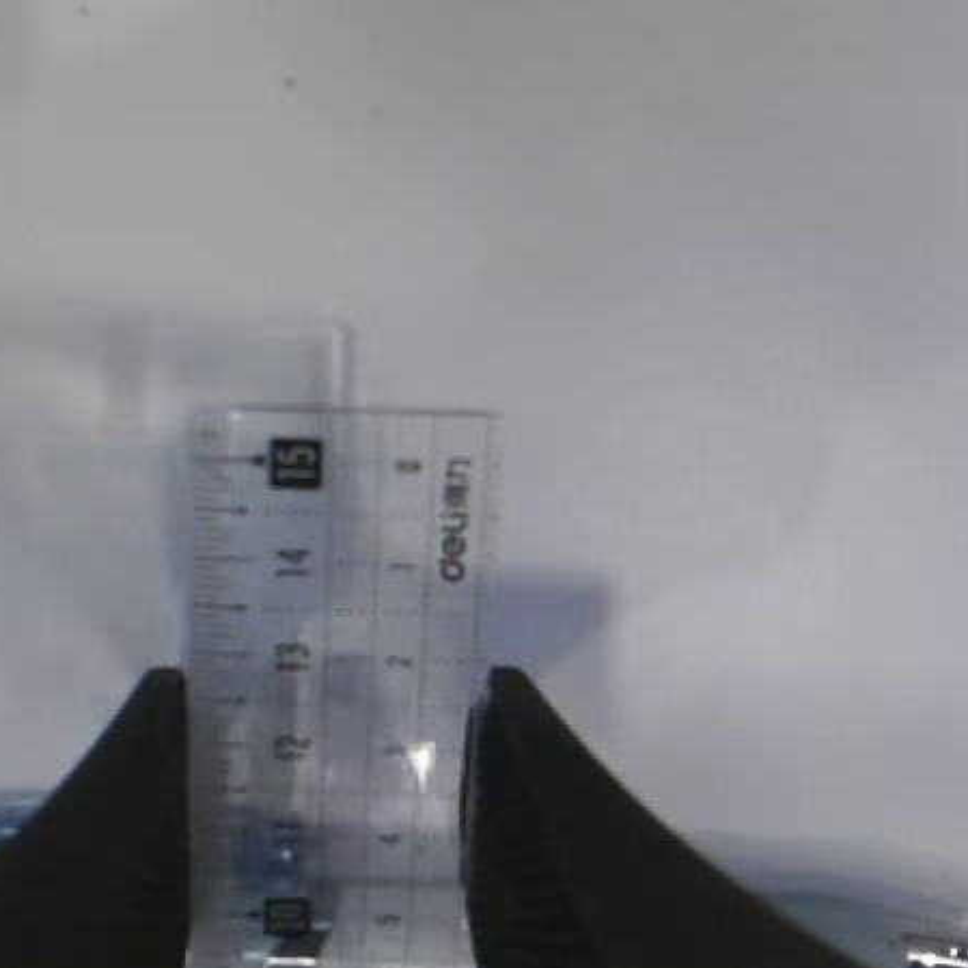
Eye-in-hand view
Seen from my wrist camera, is the ruler at (343, 522) above or below my line, and how far?

Aligning the fingers with the ruler at (343, 522), as seen in the wrist camera, takes a vertical move of 0.022 metres up.

